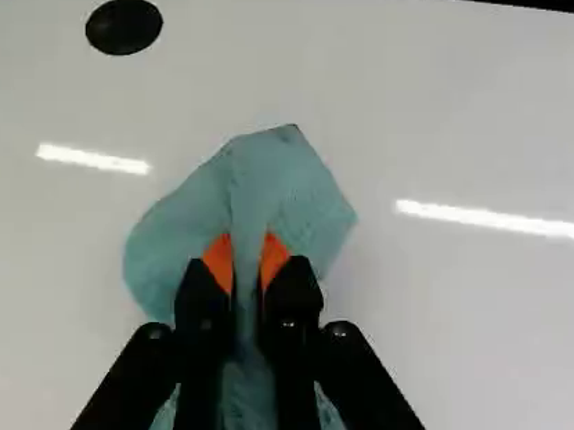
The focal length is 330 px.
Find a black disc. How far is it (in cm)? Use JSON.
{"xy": [125, 26], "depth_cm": 38.0}
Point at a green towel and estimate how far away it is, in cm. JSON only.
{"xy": [266, 181], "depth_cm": 16.2}
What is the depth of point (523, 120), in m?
0.335
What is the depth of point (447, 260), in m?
0.280
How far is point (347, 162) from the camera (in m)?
0.317
